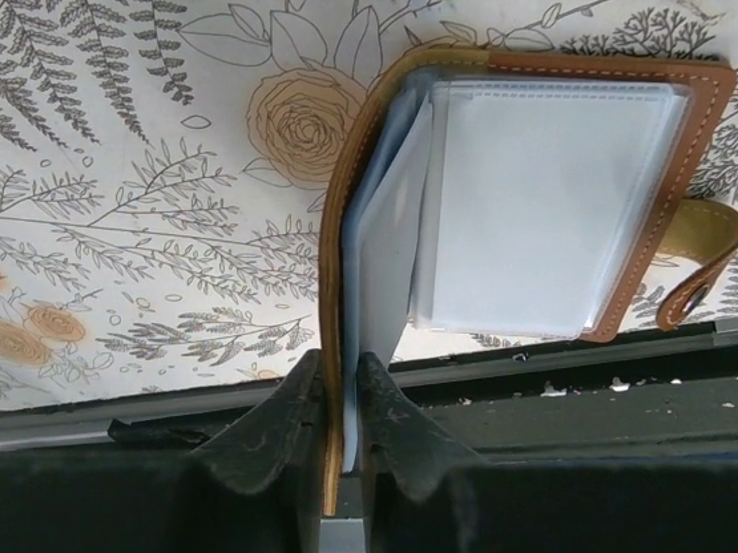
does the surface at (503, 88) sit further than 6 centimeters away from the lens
Yep
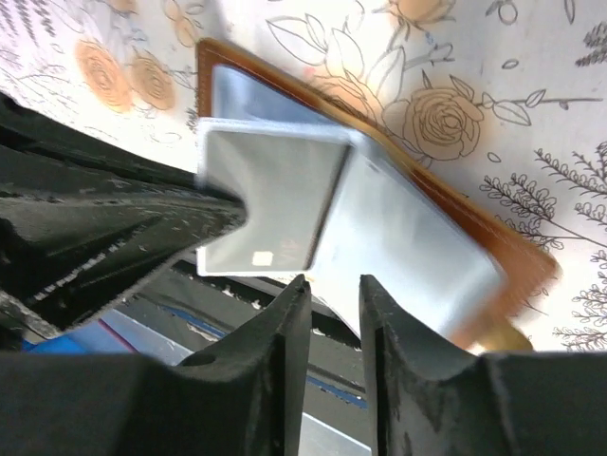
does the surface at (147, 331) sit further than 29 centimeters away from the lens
Yep
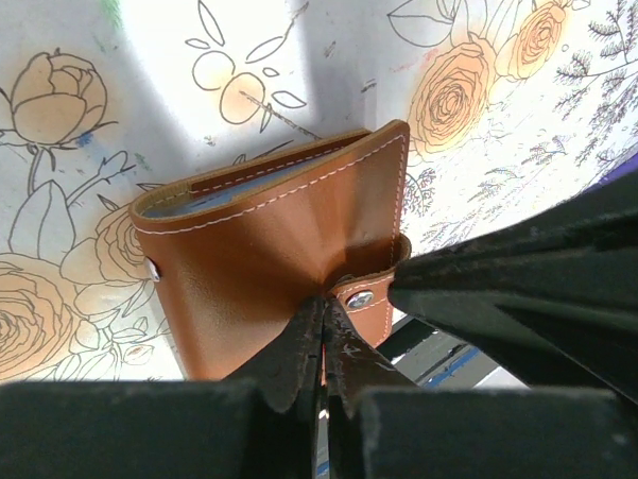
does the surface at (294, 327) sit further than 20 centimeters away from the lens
Nope
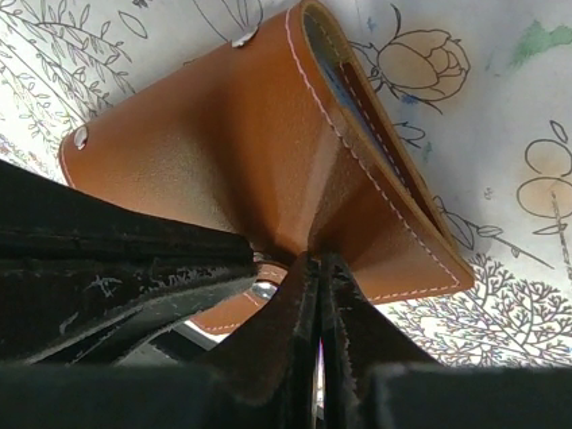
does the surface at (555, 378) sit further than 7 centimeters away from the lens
Nope
